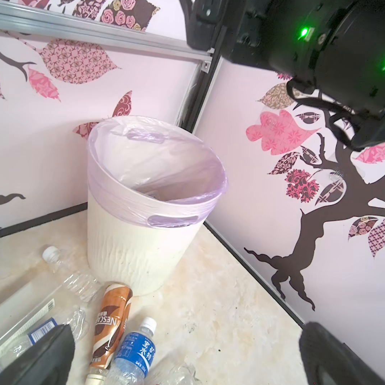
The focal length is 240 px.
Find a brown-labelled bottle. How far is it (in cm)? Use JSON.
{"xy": [110, 324], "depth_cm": 44.4}
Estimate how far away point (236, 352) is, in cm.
54.5
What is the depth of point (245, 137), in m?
0.700
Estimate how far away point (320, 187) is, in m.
0.597
